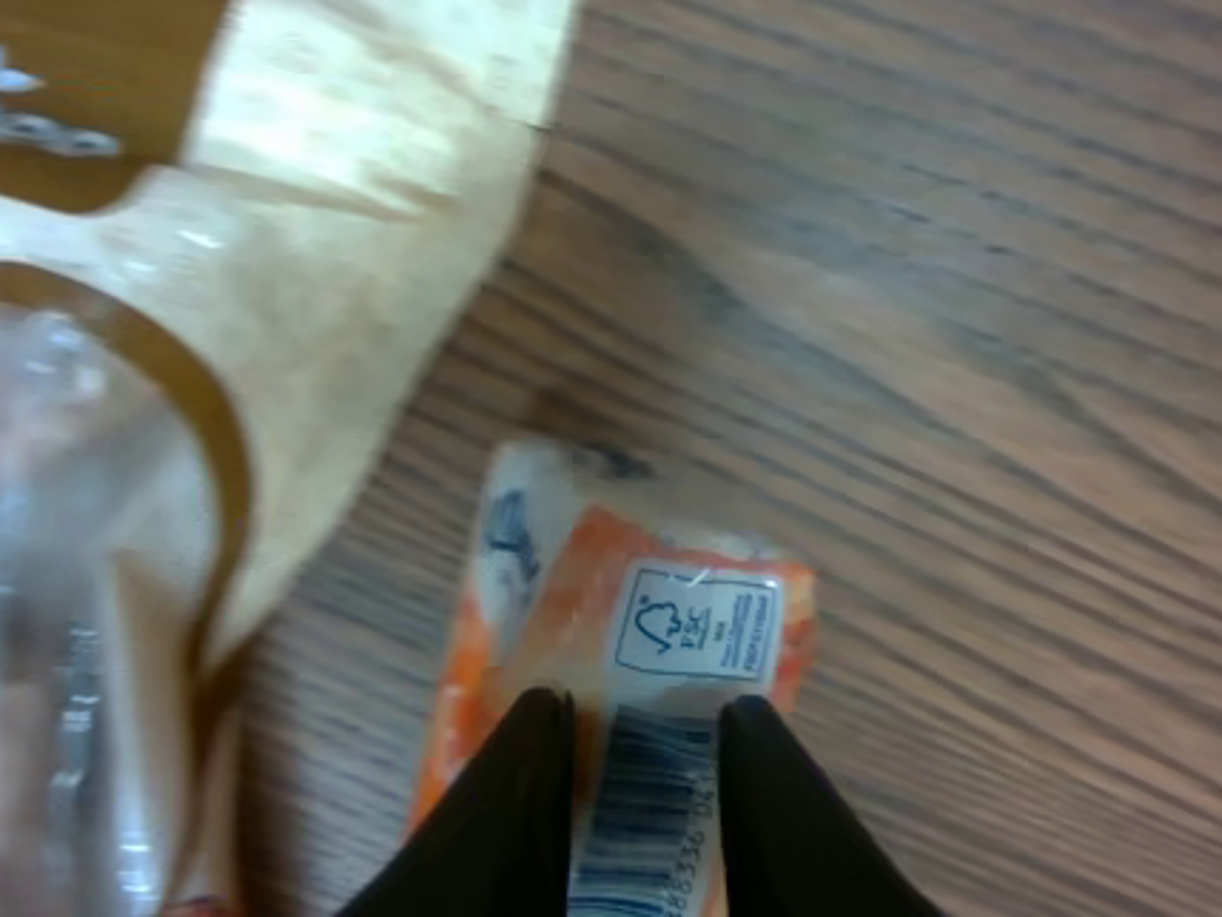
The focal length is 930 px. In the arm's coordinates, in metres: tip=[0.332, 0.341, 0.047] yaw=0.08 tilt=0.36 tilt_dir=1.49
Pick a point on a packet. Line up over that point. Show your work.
Packet: pixel (146, 118)
Where the gripper would land: (653, 731)
Offset right in the picture ≈ -0.066 m
Offset up in the picture ≈ 0.070 m
Picture right, in the arm's axes = (cos(yaw), sin(yaw)) = (cos(0.08), sin(0.08)) = (0.997, 0.080)
Picture up, in the arm's axes = (-sin(yaw), cos(yaw)) = (-0.080, 0.997)
Move = offset right × picture right + offset up × picture up = -0.066 × (0.997, 0.080) + 0.070 × (-0.080, 0.997) = (-0.071, 0.065) m
Goal = tip + move = (0.332, 0.341) + (-0.071, 0.065) = (0.261, 0.406) m
Length of the move = √((-0.071)² + 0.065²) = 0.096 m
Lined up already (within 0.02 m)? 0.096 ≥ 0.02, so no
